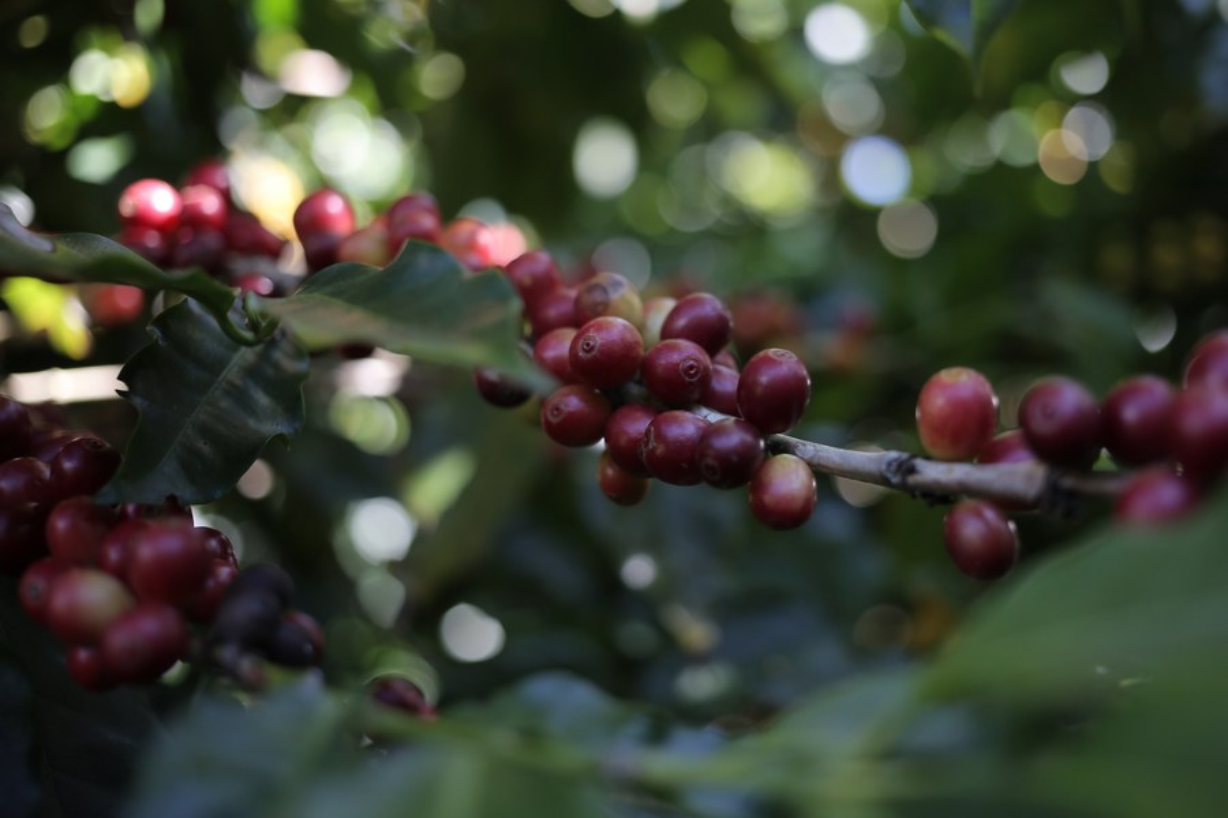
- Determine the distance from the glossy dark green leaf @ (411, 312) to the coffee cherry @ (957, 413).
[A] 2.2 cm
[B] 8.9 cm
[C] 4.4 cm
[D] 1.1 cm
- B
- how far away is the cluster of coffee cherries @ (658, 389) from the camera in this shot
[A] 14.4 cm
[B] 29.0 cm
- B
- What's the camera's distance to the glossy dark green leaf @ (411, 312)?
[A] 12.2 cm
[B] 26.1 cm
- B
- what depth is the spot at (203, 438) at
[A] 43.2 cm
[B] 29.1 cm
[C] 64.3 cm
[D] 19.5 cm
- B
